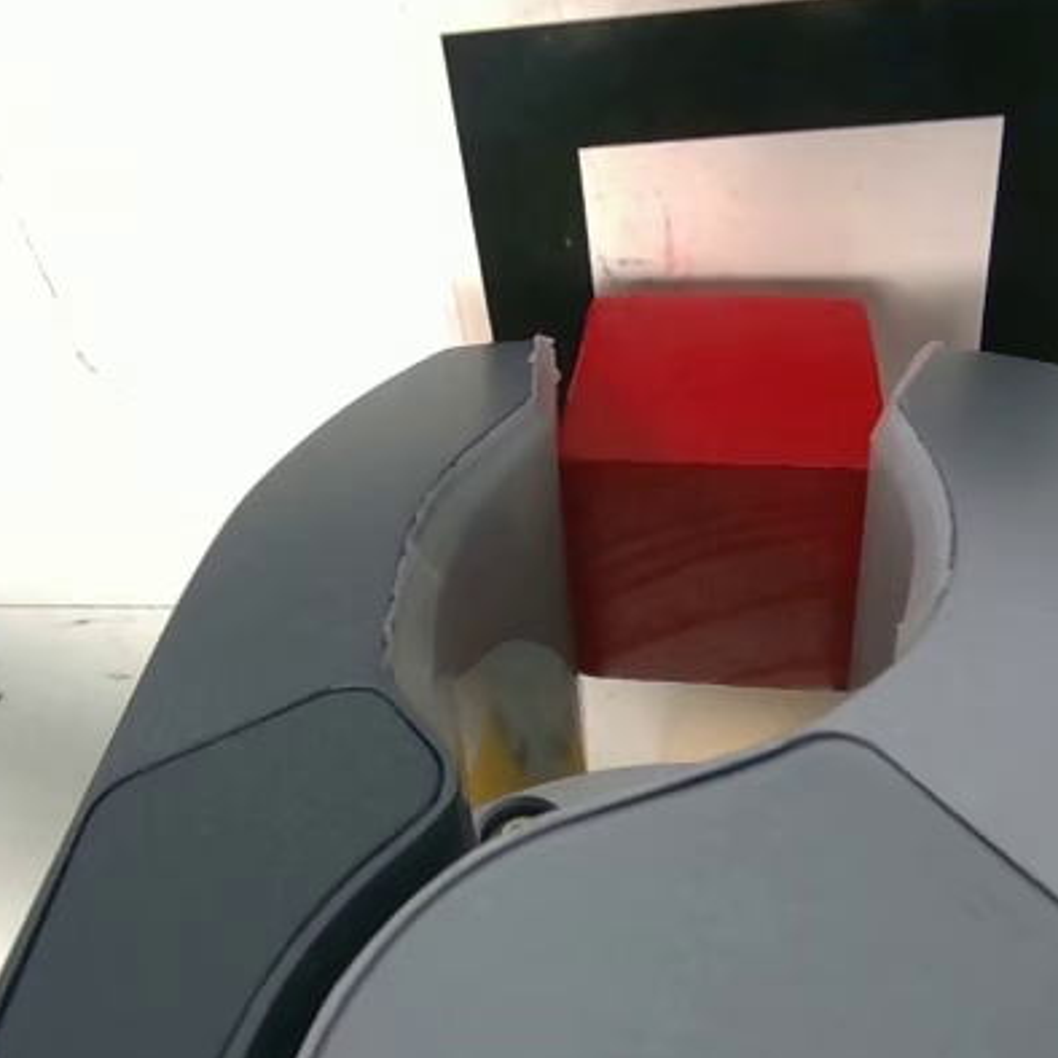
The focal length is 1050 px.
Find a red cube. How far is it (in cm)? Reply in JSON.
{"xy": [726, 508], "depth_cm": 12.2}
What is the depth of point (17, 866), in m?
0.293
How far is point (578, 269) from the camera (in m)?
0.170
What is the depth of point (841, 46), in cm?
14.6
